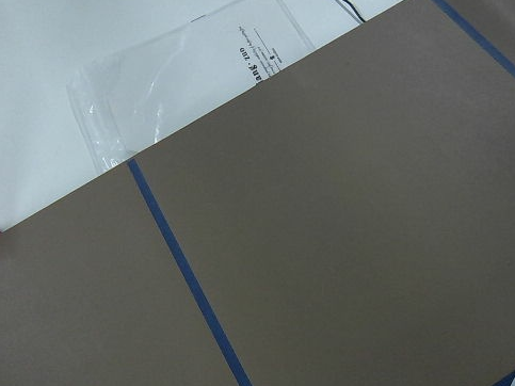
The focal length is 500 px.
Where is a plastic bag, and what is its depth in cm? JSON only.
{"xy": [135, 96], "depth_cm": 72.6}
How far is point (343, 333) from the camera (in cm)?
44.8
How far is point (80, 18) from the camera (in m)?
0.81
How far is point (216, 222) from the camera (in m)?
0.51
